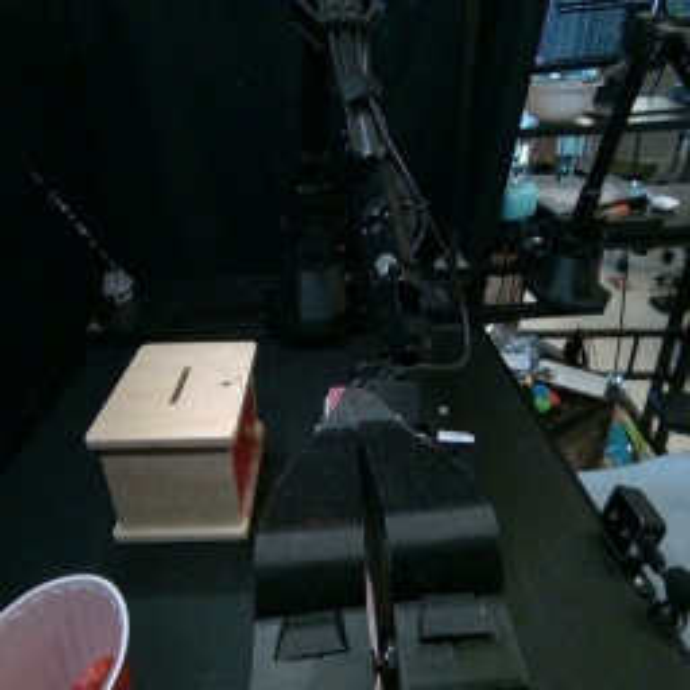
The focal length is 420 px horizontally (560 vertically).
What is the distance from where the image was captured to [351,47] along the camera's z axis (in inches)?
21.10
